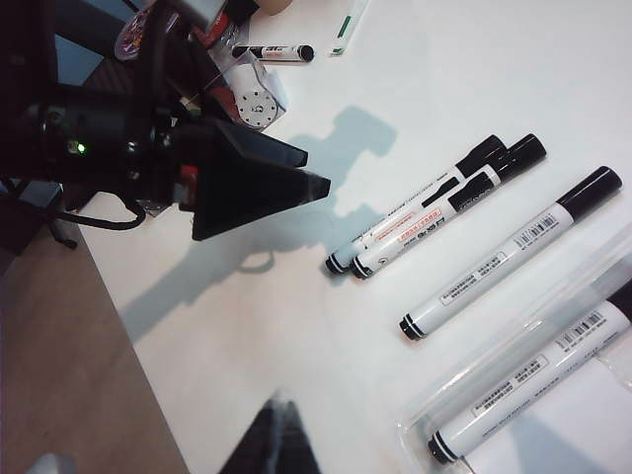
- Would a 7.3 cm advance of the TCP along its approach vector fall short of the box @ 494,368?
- yes
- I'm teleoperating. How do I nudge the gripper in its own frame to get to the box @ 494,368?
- right by 9.9 cm, down by 10.6 cm, forward by 10.9 cm
